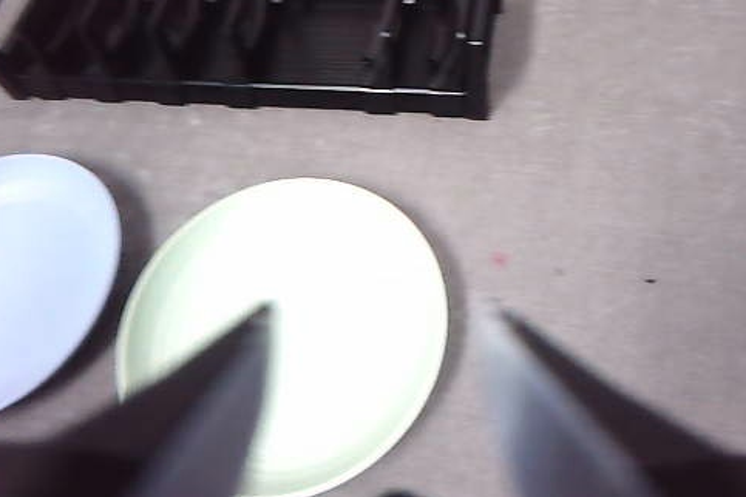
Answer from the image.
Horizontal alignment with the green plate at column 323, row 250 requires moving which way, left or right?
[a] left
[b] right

[a]

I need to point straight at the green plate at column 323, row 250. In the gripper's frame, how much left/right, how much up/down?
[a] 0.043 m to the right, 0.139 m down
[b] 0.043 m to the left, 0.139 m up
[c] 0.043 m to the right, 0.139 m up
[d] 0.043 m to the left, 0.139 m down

[d]

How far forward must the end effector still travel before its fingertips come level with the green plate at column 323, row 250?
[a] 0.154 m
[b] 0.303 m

[b]

